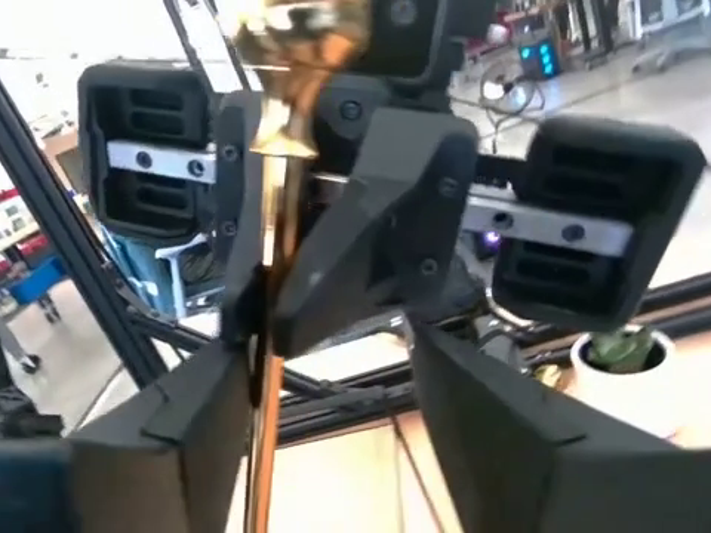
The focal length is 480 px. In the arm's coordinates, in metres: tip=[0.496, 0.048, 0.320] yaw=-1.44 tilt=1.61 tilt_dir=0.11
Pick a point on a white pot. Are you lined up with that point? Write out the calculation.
White pot: pixel (637, 397)
Going straight down, the gripper lands at: (340, 344)
Gap right in the image: about 0.182 m
Gap up in the image: about 0.248 m, after correcting for the viewing angle (in raw pixels, the point is below the landing spot)
Image right, in the arm's axes = (cos(yaw), sin(yaw)) = (cos(-1.44), sin(-1.44)) = (0.130, -0.991)
Image up, in the arm's axes = (-sin(yaw), cos(yaw)) = (0.991, 0.130)
Move = gap right * image right + gap up * image up = 0.182 * (0.130, -0.991) + 0.248 * (0.991, 0.130) = (0.269, -0.148) m
Target = tip + move = (0.496, 0.048) + (0.269, -0.148) = (0.765, -0.100) m
Distance to move = sqrt(0.269^2 + (-0.148)^2) = 0.307 m
Lined up (within 0.02 m)? 0.307 >= 0.02, so no
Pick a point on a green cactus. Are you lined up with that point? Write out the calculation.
Green cactus: pixel (619, 348)
Going straight down, the gripper lands at: (340, 344)
Gap right in the image: about 0.192 m
Gap up in the image: about 0.277 m
Image right, in the arm's axes = (cos(yaw), sin(yaw)) = (cos(-1.44), sin(-1.44)) = (0.130, -0.991)
Image up, in the arm's axes = (-sin(yaw), cos(yaw)) = (0.991, 0.130)
Move = gap right * image right + gap up * image up = 0.192 * (0.130, -0.991) + 0.277 * (0.991, 0.130) = (0.299, -0.154) m
Target = tip + move = (0.496, 0.048) + (0.299, -0.154) = (0.795, -0.106) m
Distance to move = sqrt(0.299^2 + (-0.154)^2) = 0.336 m
Lined up (within 0.02 m)? 0.336 >= 0.02, so no
